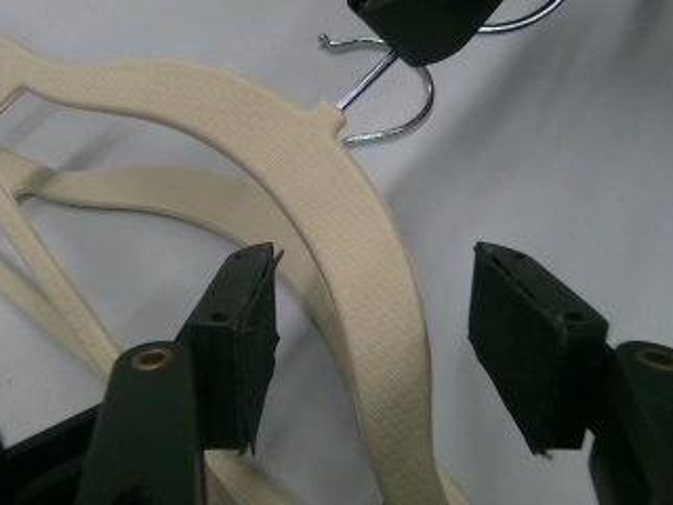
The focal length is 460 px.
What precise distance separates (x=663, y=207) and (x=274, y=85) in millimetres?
139

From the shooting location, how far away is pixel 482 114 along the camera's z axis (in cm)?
16.5

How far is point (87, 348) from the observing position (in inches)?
4.84

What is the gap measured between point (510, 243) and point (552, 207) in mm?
21

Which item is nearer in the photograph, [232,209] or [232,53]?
[232,209]

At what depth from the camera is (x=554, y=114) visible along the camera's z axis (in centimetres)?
16.6

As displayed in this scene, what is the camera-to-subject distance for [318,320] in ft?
0.424

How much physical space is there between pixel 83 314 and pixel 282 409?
63 mm

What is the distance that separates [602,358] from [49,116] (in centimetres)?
17.7

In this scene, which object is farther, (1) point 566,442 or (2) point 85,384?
(2) point 85,384

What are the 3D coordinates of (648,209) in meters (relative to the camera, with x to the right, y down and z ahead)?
(0.103, -0.014, 0.152)

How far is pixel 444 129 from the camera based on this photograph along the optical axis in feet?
0.530

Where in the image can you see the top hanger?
(354, 243)

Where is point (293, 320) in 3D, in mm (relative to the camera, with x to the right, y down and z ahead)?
(-12, 20, 131)

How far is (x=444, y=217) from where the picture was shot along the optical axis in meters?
0.147

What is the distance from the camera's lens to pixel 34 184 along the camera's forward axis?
143 mm

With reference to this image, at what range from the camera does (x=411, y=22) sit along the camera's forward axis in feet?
0.294
